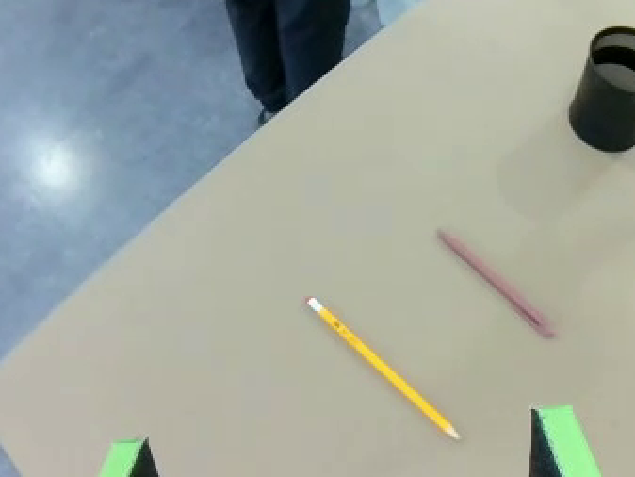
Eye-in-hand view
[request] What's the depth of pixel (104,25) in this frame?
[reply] 2125 millimetres
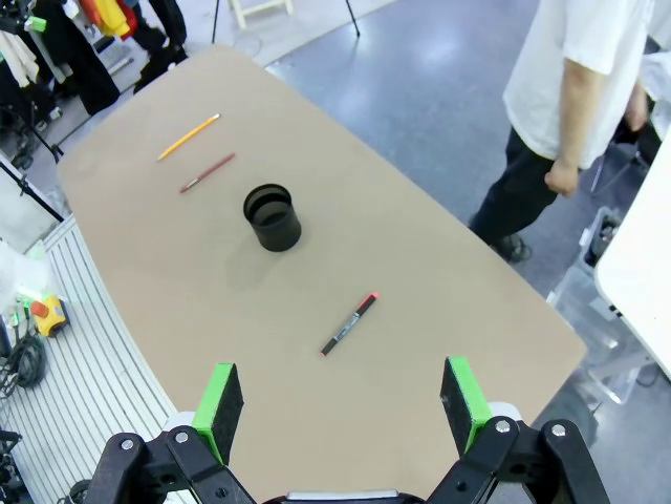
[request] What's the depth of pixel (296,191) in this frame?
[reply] 729 millimetres
